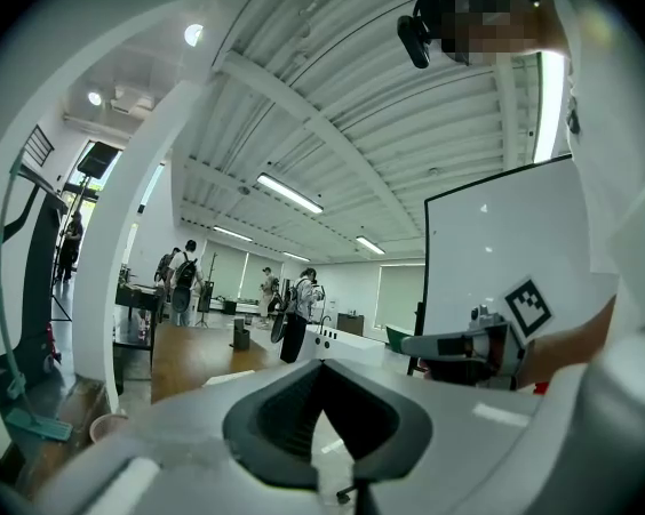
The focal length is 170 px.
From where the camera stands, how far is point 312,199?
3165mm

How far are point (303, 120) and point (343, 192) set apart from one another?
1474mm

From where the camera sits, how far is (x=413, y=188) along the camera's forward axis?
95.29 inches

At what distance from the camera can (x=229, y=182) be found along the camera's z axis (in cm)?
267.3

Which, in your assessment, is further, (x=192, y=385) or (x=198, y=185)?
(x=198, y=185)

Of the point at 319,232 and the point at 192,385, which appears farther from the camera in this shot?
the point at 319,232

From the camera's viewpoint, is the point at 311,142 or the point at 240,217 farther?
the point at 240,217

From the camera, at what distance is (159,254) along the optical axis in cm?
417.2

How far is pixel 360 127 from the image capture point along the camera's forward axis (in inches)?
65.41

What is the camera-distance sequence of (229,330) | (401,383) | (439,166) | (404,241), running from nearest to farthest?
(401,383), (229,330), (439,166), (404,241)

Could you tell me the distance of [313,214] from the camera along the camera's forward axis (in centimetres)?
365.7

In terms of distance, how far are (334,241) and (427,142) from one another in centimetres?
339.2

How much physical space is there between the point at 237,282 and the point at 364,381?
5.596 meters

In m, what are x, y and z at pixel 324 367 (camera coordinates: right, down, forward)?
(0.001, 0.066, 0.093)

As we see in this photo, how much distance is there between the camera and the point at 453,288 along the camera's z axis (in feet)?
2.168

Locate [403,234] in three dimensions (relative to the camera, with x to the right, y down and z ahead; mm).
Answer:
(1875, -548, 3837)

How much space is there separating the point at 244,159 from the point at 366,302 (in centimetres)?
459.9

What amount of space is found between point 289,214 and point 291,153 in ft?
4.893

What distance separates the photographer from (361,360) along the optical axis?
1.975 meters

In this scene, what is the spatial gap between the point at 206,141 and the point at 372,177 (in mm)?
2396

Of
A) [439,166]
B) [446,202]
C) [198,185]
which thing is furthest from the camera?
[198,185]

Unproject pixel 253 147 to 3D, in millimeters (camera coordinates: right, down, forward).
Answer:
(-943, -1549, 2103)

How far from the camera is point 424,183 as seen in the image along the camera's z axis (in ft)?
7.323
